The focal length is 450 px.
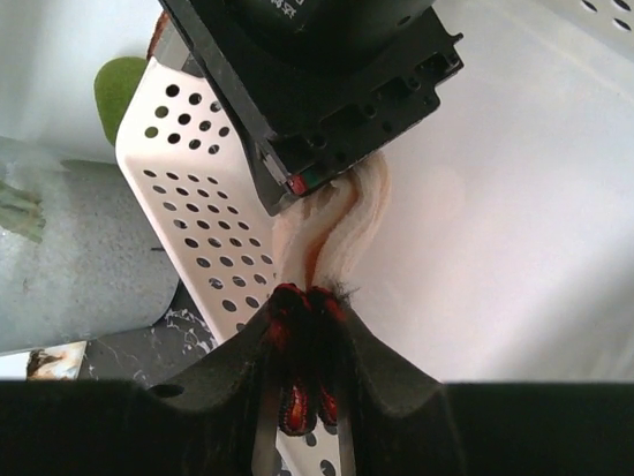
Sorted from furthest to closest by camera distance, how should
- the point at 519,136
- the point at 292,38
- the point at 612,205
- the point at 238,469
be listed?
the point at 519,136
the point at 612,205
the point at 292,38
the point at 238,469

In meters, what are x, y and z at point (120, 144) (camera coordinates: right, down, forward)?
(-0.118, -0.056, 0.269)

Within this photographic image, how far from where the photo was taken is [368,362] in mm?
90

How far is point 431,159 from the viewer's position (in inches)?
9.20

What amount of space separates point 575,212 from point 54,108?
38.8cm

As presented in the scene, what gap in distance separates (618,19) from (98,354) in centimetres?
47.3

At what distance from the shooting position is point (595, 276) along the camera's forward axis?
0.624 ft

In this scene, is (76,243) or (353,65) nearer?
(353,65)

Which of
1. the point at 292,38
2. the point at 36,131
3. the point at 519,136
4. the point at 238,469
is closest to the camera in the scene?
the point at 238,469

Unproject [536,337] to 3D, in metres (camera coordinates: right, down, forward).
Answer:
(0.099, 0.045, 0.203)

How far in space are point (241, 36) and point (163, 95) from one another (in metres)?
0.16

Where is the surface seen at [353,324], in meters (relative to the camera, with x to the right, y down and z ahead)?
(0.009, 0.022, 0.117)

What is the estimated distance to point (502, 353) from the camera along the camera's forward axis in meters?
0.21

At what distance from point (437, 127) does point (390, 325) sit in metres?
0.11

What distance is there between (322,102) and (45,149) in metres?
0.28

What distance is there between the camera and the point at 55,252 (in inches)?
11.15

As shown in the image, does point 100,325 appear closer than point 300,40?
No

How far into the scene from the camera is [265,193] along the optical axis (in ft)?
0.67

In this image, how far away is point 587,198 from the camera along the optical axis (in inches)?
7.60

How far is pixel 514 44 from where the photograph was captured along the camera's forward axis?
0.21 m

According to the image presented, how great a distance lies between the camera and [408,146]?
24.1 cm

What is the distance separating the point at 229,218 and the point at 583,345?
20.2cm

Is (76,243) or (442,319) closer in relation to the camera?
(442,319)
